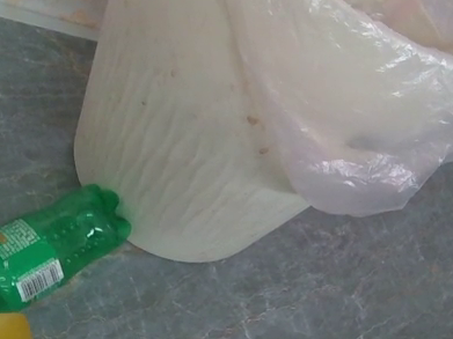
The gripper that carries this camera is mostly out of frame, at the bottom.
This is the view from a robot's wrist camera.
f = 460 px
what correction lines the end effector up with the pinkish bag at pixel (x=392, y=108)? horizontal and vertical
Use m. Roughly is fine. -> Right 0.06 meters, up 0.01 meters.
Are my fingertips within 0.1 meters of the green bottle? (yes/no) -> No.
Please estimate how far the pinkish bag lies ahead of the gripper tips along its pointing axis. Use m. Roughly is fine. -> 0.13 meters.
